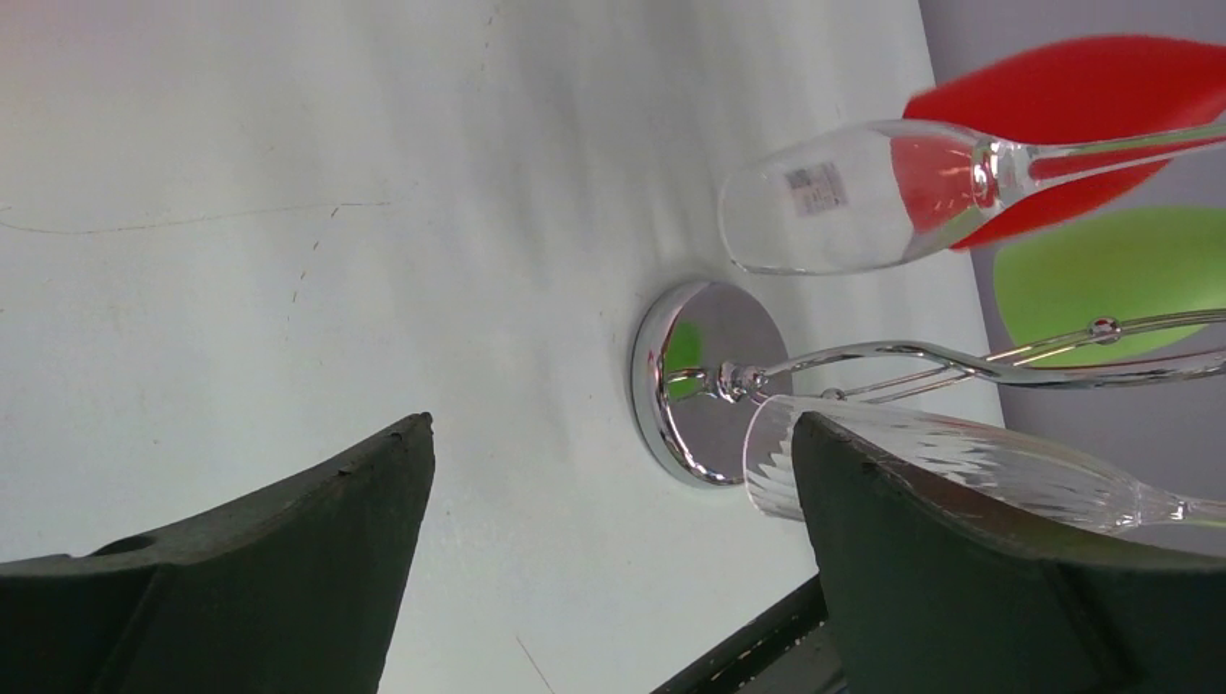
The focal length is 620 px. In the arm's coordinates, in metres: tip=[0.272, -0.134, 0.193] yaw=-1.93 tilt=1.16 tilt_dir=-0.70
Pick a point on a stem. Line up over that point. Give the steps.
Stem: pixel (1061, 162)
Spot straight below the gripper: (375, 443)
Gap right in the picture ≈ 0.176 m
Gap up in the picture ≈ 0.102 m
Picture right, in the arm's axes = (cos(yaw), sin(yaw)) = (cos(-1.93), sin(-1.93)) = (-0.352, -0.936)
Picture up, in the arm's axes = (-sin(yaw), cos(yaw)) = (0.936, -0.352)
Move = gap right * picture right + gap up * picture up = 0.176 * (-0.352, -0.936) + 0.102 * (0.936, -0.352) = (0.034, -0.201) m
New position = tip + move = (0.272, -0.134) + (0.034, -0.201) = (0.306, -0.335) m
Length of the move = sqrt(0.034^2 + (-0.201)^2) = 0.204 m
Lined up before the move (within 0.02 m)? 0.204 >= 0.02, so no
